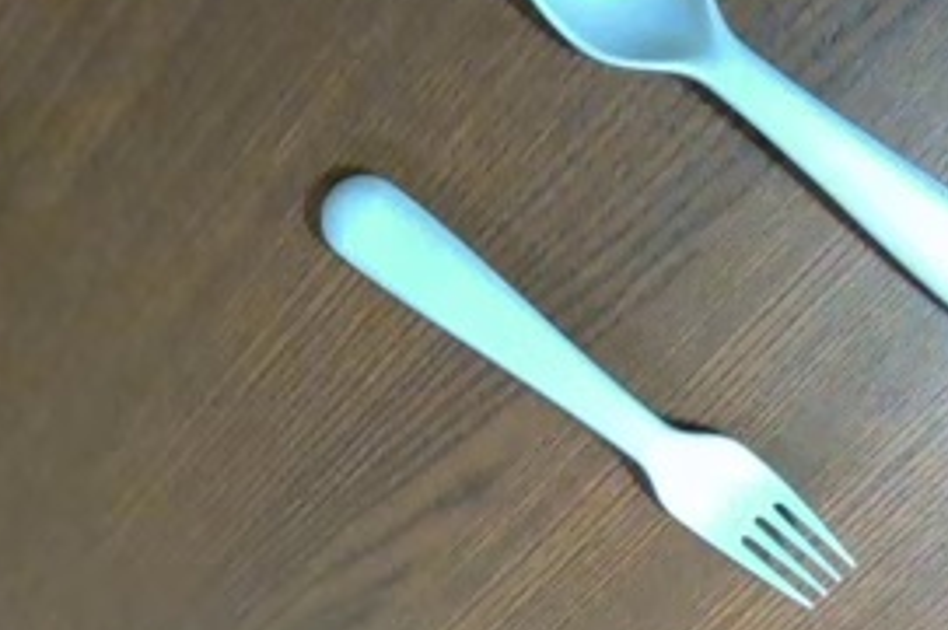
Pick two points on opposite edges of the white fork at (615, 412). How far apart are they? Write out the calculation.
Real size ≈ 16.7 cm
Edge pixels: (327, 197), (837, 578)
Apparent size = √((837 − 327)² + (578 − 197)²) = 637 px
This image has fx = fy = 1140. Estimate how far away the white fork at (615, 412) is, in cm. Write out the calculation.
Depth = focal length × real size ÷ apparent size = 1140 × 16.7 ÷ 637 = 29.9 cm
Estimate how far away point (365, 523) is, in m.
0.31
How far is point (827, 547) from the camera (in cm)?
29.8
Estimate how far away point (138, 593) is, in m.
0.32
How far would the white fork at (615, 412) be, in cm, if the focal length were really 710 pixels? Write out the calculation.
Depth = focal length × real size ÷ apparent size = 710 × 16.7 ÷ 637 = 18.6 cm
